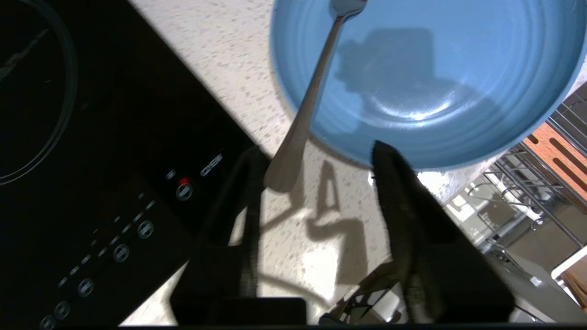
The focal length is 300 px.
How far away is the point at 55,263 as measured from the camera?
25.7cm

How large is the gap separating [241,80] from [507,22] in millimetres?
199

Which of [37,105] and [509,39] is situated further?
[37,105]

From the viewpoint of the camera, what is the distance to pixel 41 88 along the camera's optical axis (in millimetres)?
280

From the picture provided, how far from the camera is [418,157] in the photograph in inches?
7.87

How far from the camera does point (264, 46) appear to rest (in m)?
0.25

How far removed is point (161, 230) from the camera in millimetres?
248

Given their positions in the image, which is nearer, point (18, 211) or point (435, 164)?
point (435, 164)

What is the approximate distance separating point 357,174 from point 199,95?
0.15 meters

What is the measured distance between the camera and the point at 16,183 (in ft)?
0.89

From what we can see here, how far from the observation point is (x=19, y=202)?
27.0cm

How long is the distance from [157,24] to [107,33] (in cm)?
4.9

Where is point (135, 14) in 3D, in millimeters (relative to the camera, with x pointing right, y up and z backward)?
(-148, 146, -278)

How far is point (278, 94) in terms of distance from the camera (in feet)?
0.80

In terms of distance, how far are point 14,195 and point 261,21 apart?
27.4cm

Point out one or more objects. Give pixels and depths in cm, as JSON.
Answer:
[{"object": "black cooktop", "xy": [91, 160], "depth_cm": 26.5}]

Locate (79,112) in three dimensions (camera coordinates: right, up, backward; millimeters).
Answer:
(-195, 53, -271)
